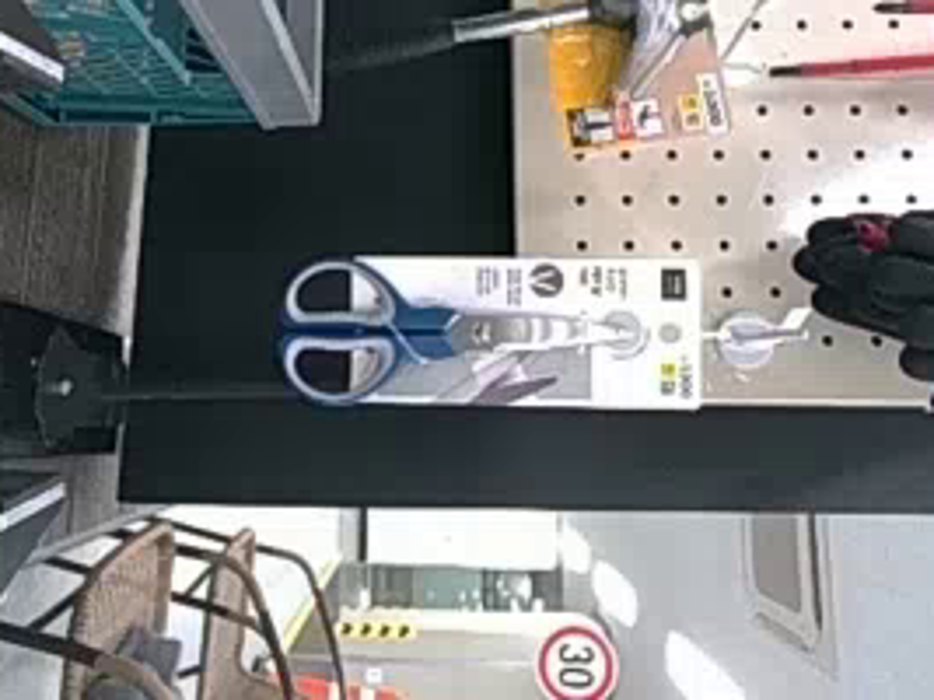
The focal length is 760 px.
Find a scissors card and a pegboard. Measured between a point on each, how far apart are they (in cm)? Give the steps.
Scissors card: at (550, 334), depth ≈ 41.9 cm
Pegboard: at (865, 124), depth ≈ 47.6 cm
Offset in the image plane ≈ 24.7 cm
Depth offset = 47.6 − 41.9 = 5.7 cm
Total distance = √(offset in the image plane² + depth offset²) = √(24.7² + 5.7²) = 25.3 cm
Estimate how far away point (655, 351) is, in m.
0.418
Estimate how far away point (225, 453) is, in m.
0.545
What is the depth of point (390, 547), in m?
1.837
